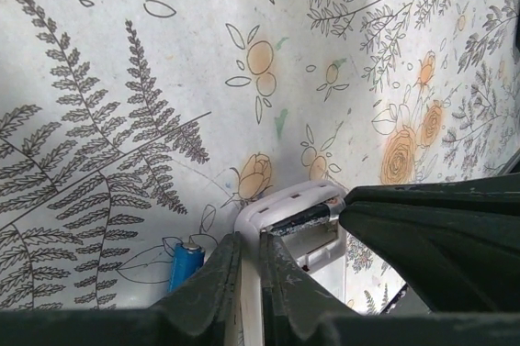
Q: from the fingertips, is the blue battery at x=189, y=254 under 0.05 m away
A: Yes
